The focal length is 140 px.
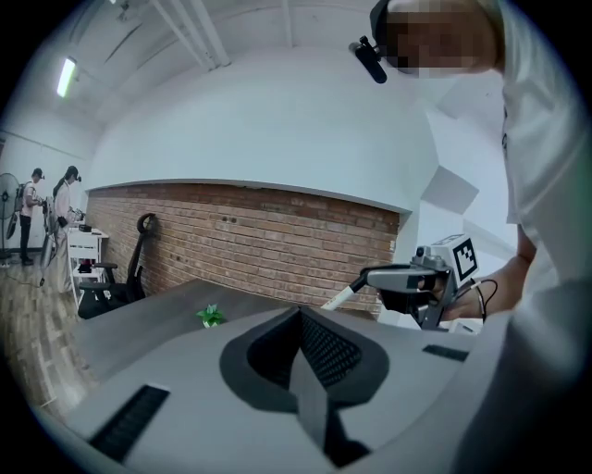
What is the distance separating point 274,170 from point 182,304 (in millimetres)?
824

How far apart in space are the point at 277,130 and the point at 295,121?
0.12 metres

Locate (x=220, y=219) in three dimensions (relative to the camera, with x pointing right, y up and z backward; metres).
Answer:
(-0.507, 0.122, -0.865)

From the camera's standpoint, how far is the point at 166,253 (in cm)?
89.9

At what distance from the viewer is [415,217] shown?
62.6cm

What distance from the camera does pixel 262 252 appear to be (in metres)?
0.85

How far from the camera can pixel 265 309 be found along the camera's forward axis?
2.227ft

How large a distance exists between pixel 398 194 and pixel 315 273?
26.13 inches

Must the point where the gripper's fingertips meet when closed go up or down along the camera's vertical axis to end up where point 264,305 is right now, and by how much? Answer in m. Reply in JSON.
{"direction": "down", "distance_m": 0.321}

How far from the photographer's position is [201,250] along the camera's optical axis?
876 mm

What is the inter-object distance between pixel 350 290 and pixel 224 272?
0.88 meters

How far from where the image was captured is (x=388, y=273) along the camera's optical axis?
183 millimetres

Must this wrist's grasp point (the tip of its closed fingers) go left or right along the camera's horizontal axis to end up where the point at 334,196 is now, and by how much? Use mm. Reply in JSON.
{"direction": "right", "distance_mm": 203}

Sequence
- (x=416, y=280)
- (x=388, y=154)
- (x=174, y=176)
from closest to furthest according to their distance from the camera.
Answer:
1. (x=416, y=280)
2. (x=388, y=154)
3. (x=174, y=176)

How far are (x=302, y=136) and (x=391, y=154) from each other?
53.7 centimetres

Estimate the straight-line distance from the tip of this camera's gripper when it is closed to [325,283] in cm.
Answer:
76.5

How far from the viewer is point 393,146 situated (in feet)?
2.17

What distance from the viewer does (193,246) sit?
0.88 m

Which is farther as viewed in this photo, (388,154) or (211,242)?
(211,242)

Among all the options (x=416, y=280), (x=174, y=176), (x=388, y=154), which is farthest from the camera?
(x=174, y=176)

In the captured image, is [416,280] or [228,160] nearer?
[416,280]

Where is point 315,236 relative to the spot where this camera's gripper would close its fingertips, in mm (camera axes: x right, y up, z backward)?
(108, 63, -715)

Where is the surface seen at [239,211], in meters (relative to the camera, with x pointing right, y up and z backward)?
(-0.370, 0.172, -0.856)

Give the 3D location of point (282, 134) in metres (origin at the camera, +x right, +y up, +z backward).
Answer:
(-0.080, 0.602, -0.702)

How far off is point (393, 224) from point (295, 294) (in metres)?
0.77

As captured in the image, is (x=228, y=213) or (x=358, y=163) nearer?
(x=358, y=163)

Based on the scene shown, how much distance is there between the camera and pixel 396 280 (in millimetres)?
177
